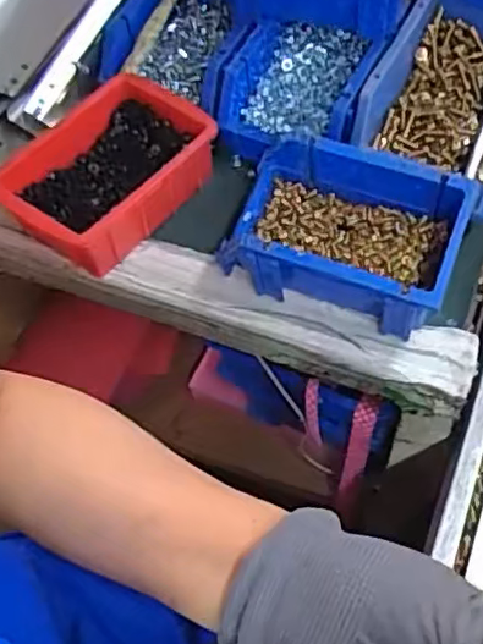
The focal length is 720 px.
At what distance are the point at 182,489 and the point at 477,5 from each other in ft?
1.485

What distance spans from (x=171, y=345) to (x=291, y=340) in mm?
439

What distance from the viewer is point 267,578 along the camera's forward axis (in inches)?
11.19

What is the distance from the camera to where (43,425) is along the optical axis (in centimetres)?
36.8

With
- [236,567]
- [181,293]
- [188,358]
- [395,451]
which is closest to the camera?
[236,567]

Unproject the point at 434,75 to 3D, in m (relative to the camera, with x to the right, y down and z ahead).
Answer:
(0.158, -0.201, 0.568)

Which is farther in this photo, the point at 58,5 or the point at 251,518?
the point at 58,5

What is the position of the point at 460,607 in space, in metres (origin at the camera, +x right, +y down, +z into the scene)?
(0.079, 0.103, 0.249)

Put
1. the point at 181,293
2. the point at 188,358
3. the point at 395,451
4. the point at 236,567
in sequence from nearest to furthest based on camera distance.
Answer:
the point at 236,567 < the point at 181,293 < the point at 395,451 < the point at 188,358

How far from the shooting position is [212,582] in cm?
30.4

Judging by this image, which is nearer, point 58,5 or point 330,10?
point 330,10

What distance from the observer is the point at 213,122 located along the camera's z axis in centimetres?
55.0

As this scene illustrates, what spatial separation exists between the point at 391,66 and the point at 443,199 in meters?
0.123

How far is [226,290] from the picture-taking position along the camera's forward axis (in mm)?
535

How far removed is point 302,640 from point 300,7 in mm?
453

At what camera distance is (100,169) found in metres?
0.577

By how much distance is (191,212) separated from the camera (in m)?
0.617

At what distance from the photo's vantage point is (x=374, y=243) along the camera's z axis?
512mm

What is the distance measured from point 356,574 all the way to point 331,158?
12.47 inches

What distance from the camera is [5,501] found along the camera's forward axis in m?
0.356

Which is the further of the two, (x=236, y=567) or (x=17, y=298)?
(x=17, y=298)

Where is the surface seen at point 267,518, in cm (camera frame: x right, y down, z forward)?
(1.2, 8.4, 30.8)

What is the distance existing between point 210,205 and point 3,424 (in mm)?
302
